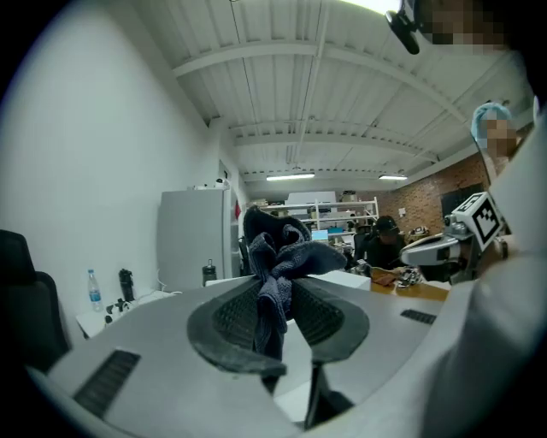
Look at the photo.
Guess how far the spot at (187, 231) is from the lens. 78.6cm
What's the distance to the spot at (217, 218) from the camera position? 82.9cm
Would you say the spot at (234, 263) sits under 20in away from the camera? no
